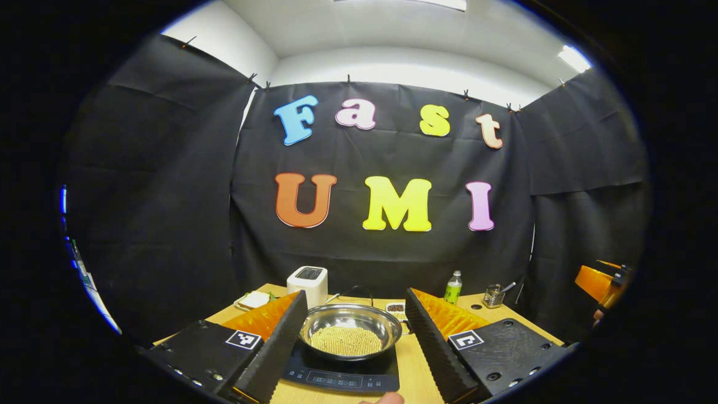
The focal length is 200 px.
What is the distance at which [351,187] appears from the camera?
3.266ft

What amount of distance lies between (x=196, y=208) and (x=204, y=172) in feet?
0.672

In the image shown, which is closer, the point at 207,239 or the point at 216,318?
the point at 216,318

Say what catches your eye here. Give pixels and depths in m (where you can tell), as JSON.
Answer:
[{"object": "white toaster", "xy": [307, 285], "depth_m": 0.643}, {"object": "induction cooktop", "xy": [339, 374]}, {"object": "pot", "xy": [349, 331]}, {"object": "green bottle", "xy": [453, 288], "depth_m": 0.675}, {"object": "small utensil holder", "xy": [493, 295], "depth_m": 0.615}, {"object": "worktop", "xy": [421, 377]}]

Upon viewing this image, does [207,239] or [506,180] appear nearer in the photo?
[207,239]

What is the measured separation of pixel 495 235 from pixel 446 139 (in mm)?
689

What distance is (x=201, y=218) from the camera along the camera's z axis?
733 millimetres

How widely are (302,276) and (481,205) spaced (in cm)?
99.4

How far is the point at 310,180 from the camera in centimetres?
100.3

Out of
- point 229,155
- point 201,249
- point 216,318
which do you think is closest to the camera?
point 216,318

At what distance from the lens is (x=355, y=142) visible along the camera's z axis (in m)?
1.000

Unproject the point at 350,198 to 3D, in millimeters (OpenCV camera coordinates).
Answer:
(-45, -23, 994)

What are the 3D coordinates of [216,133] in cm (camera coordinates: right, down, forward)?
(-76.7, -42.5, 79.0)

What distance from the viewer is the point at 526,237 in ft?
2.899

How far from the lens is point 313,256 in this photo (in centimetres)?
98.1

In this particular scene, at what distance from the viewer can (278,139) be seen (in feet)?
3.324

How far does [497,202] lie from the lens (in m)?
0.941

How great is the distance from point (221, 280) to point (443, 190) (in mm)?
1346
